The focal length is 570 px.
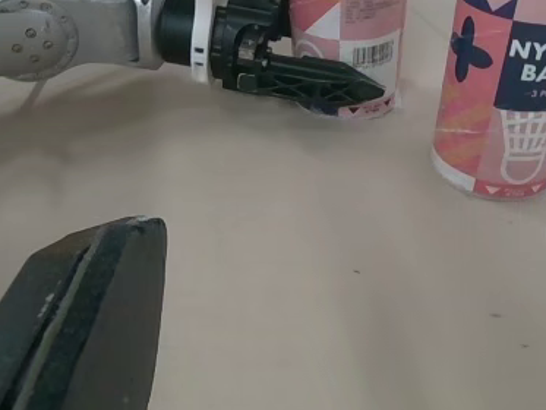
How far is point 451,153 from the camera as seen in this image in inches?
11.21

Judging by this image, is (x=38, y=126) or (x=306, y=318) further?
(x=38, y=126)

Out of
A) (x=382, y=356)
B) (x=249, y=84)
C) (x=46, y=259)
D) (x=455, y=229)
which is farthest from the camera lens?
(x=249, y=84)

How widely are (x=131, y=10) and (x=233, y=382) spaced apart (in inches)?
9.06

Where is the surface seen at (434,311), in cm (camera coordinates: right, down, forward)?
(6.5, 4.2, 23.0)

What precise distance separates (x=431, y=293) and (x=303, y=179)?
95 mm

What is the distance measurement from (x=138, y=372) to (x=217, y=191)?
0.715ft

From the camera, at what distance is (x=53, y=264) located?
0.074 metres

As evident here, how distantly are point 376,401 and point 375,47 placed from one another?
0.655 feet

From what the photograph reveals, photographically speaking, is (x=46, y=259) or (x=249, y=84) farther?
(x=249, y=84)

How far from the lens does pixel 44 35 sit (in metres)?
0.330

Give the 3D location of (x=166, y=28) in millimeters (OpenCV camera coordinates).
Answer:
(-63, -105, 342)

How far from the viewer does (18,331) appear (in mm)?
63

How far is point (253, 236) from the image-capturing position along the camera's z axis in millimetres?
269

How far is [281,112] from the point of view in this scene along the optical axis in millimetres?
354

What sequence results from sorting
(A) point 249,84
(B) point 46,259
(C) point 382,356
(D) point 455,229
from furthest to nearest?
(A) point 249,84 → (D) point 455,229 → (C) point 382,356 → (B) point 46,259

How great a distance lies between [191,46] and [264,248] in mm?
142

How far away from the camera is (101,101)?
0.371 meters

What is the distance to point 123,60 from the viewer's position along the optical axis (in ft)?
1.170

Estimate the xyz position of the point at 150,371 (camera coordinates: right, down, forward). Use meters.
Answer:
(-0.018, 0.025, 0.088)

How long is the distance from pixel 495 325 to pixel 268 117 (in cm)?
18.4

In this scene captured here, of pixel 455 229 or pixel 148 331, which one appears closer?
pixel 148 331

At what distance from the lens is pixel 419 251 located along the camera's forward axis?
25.7cm
